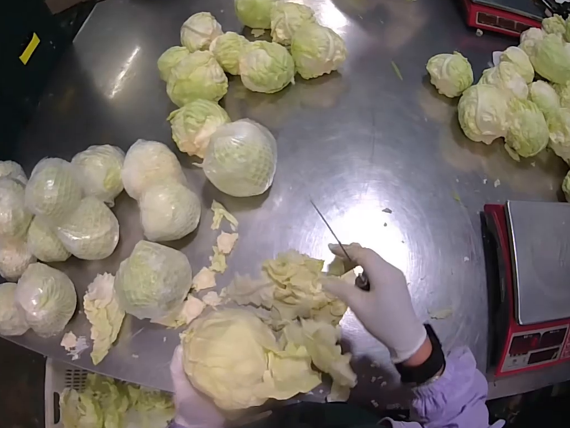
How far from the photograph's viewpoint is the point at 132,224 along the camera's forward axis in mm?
687

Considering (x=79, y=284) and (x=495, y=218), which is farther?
(x=79, y=284)

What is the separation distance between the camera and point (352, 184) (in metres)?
0.67

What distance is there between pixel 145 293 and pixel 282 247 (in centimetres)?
25.7

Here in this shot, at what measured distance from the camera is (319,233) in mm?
629

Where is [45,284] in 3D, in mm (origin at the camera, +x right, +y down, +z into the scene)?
(-438, 137, 509)

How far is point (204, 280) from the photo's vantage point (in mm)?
615

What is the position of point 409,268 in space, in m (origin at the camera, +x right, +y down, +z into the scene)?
(0.231, 0.100, 0.597)

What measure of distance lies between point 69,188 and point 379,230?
1.900 ft

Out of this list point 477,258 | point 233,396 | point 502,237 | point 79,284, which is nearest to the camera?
point 233,396

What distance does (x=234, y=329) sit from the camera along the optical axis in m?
0.32

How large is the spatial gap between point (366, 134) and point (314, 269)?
1.056 feet

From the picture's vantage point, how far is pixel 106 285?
0.61m

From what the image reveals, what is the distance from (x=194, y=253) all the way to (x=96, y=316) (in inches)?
9.50

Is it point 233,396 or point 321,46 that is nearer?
point 233,396

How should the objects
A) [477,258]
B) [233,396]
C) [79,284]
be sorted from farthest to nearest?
[79,284] → [477,258] → [233,396]

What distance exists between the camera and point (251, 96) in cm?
79.1

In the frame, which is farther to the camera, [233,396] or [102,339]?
[102,339]

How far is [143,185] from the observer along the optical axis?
613 millimetres

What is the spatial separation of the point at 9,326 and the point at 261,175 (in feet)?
2.02

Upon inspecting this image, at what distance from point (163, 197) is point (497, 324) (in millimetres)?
666

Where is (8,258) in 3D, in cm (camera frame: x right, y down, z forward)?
(-59.1, 10.3, 55.6)

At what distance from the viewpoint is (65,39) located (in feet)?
3.12
